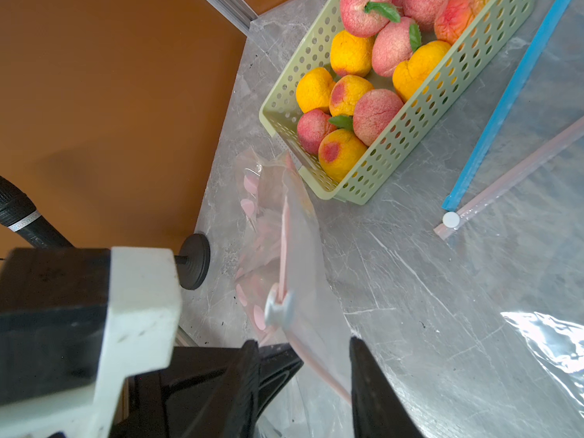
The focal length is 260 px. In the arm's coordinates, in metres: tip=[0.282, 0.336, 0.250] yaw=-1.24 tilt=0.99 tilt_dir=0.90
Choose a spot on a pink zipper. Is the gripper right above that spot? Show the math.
Pink zipper: at (570, 133)
Where the gripper would land: (453, 319)
Gap right in the image ≈ 0.118 m
Gap up in the image ≈ 0.151 m
Image right, in the arm's axes = (cos(yaw), sin(yaw)) = (cos(-1.24), sin(-1.24)) = (0.325, -0.946)
Image up, in the arm's axes = (-sin(yaw), cos(yaw)) = (0.946, 0.325)
Move = gap right × image right + gap up × image up = 0.118 × (0.325, -0.946) + 0.151 × (0.946, 0.325) = (0.181, -0.063) m
Goal = tip + move = (0.282, 0.336) + (0.181, -0.063) = (0.463, 0.273) m
Distance to move = √(0.181² + (-0.063)²) = 0.192 m
Lined up (within 0.02 m)? 0.192 ≥ 0.02, so no
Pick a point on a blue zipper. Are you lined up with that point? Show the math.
Blue zipper: at (505, 109)
Where the gripper would land: (453, 319)
Gap right in the image ≈ 0.080 m
Gap up in the image ≈ 0.193 m
Image right, in the arm's axes = (cos(yaw), sin(yaw)) = (cos(-1.24), sin(-1.24)) = (0.325, -0.946)
Image up, in the arm's axes = (-sin(yaw), cos(yaw)) = (0.946, 0.325)
Move = gap right × image right + gap up × image up = 0.080 × (0.325, -0.946) + 0.193 × (0.946, 0.325) = (0.209, -0.013) m
Goal = tip + move = (0.282, 0.336) + (0.209, -0.013) = (0.491, 0.323) m
Distance to move = √(0.209² + (-0.013)²) = 0.209 m
Lined up (within 0.02 m)? 0.209 ≥ 0.02, so no
